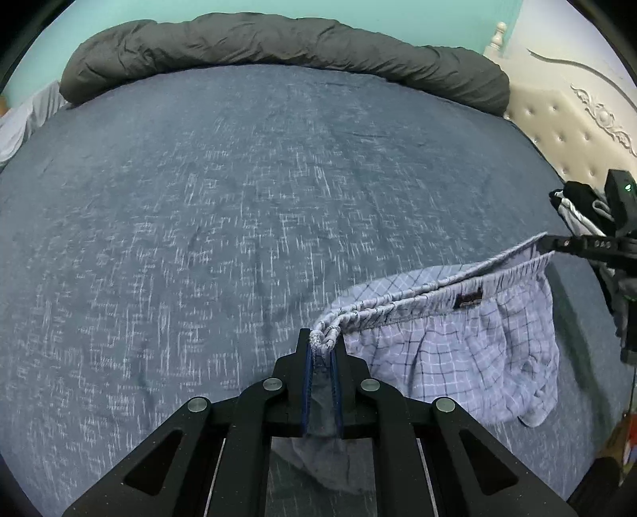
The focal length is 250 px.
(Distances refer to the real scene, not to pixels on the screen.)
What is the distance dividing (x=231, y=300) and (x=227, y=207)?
0.088 meters

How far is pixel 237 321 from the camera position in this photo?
155mm

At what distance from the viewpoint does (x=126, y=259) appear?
0.512ft

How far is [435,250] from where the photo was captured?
0.728ft

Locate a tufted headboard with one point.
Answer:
(565, 135)

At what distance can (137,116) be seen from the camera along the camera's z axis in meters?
0.275

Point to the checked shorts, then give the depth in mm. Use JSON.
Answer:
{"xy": [470, 342], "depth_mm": 178}

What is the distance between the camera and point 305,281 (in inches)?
7.11

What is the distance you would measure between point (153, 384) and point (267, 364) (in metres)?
0.079

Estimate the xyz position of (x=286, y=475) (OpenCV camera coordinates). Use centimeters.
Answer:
(-1.9, 12.1, 10.9)

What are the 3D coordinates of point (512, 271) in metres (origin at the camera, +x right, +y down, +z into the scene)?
(0.216, -0.001, 0.211)

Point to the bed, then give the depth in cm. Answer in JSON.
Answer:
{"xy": [239, 207], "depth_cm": 20.5}

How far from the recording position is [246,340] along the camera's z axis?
150mm

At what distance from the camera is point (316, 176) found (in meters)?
0.246

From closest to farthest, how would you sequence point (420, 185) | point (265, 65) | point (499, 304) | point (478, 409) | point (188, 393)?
point (188, 393) < point (478, 409) < point (499, 304) < point (420, 185) < point (265, 65)

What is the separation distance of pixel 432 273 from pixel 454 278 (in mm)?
23

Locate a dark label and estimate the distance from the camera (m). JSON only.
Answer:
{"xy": [469, 299], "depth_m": 0.195}

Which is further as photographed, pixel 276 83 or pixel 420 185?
pixel 276 83

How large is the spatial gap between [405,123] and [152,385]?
52.7 centimetres

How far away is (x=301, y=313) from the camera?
0.167 meters

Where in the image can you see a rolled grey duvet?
[279,40]

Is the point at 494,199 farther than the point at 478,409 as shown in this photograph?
Yes
